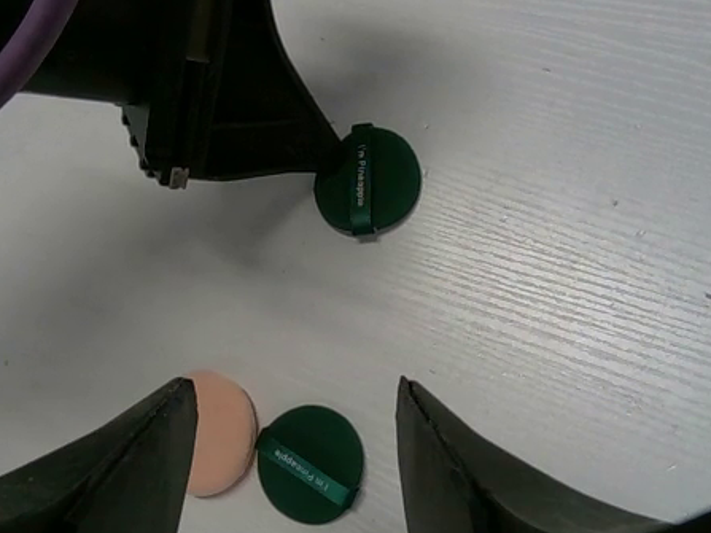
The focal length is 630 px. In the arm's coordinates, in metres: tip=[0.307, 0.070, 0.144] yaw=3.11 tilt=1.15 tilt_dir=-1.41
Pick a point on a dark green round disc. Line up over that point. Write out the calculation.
Dark green round disc: pixel (309, 451)
Where the gripper would land: (423, 426)
Error right in the image ≈ -0.052 m
Error up in the image ≈ -0.011 m
Image right, in the arm's axes = (cos(yaw), sin(yaw)) = (cos(3.11), sin(3.11)) = (-1.000, 0.032)
Image up, in the arm's axes = (-sin(yaw), cos(yaw)) = (-0.032, -1.000)
Move = error right × image right + error up × image up = -0.052 × (-1.000, 0.032) + (-0.011) × (-0.032, -1.000) = (0.052, 0.009) m
Target = tip + move = (0.307, 0.070) + (0.052, 0.009) = (0.359, 0.079) m
Length of the move = √(0.052² + 0.009²) = 0.053 m
Lined up before the move (within 0.02 m)? 0.053 ≥ 0.02, so no
